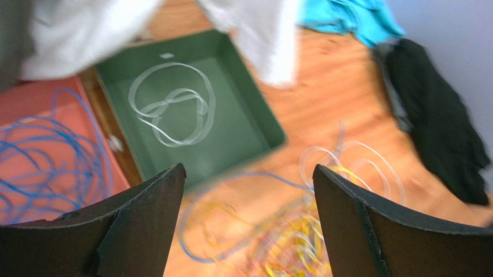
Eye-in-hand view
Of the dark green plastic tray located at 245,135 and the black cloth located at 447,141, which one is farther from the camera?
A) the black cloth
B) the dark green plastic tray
A) the black cloth

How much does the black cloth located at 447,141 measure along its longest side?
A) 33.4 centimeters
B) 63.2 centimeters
A) 33.4 centimeters

